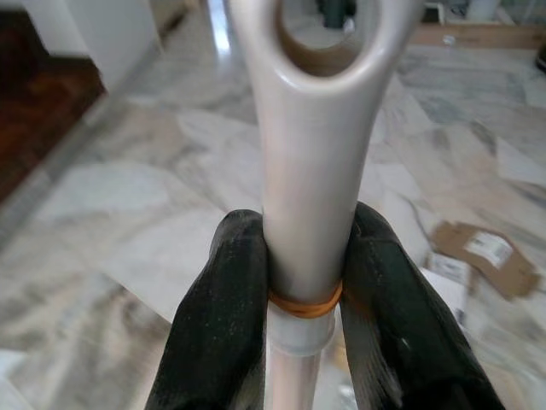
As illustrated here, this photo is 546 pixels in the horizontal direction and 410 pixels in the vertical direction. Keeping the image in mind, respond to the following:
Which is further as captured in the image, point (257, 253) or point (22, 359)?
point (22, 359)

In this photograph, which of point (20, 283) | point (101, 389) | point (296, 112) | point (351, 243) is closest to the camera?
point (296, 112)

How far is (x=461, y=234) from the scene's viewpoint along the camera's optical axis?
0.997 metres

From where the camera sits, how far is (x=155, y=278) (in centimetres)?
95.3

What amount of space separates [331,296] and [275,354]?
0.114 feet

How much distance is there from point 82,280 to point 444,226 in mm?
1060

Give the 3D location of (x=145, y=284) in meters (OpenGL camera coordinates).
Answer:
(-0.356, -0.219, -0.941)

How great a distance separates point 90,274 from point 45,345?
0.198 m

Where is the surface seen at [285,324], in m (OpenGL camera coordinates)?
(0.003, -0.032, -0.092)

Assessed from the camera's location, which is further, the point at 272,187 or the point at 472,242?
the point at 472,242

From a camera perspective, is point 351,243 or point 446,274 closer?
point 351,243

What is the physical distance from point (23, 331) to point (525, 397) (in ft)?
3.923

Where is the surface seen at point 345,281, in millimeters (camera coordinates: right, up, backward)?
(16, -18, -81)

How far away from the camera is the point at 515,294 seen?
881 mm

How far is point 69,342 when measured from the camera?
0.849m

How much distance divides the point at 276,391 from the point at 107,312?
2.964ft

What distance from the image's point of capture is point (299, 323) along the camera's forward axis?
91 millimetres

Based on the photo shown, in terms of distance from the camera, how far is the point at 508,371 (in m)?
0.782

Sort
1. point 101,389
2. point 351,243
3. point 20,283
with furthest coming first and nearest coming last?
point 20,283
point 101,389
point 351,243

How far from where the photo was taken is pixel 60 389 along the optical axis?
2.576ft

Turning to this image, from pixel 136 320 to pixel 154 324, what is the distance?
2.04 inches

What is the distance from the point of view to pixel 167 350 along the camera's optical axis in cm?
5.9

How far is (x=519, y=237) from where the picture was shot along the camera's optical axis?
1.004 m
